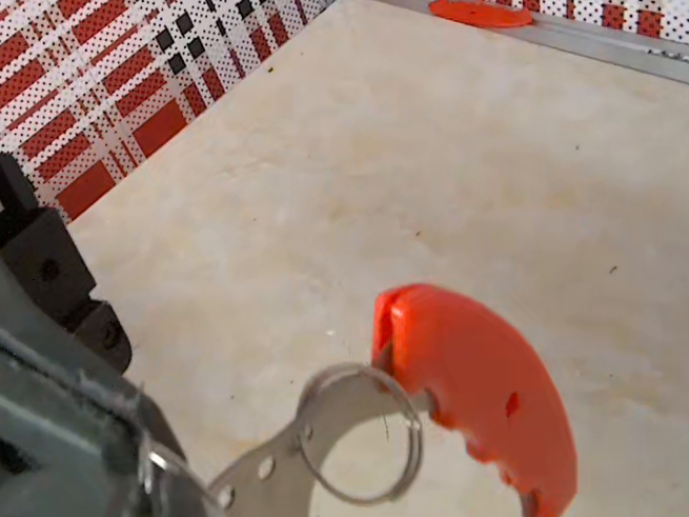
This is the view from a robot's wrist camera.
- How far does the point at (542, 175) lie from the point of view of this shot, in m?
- Approx. 0.588 m
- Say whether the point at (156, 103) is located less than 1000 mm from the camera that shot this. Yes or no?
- Yes
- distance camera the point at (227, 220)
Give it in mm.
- Approx. 655 mm
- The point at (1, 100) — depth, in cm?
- Approx. 67.7 cm
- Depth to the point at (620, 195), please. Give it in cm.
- Approx. 56.0 cm
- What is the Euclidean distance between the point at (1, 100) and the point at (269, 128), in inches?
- Approx. 11.3 in
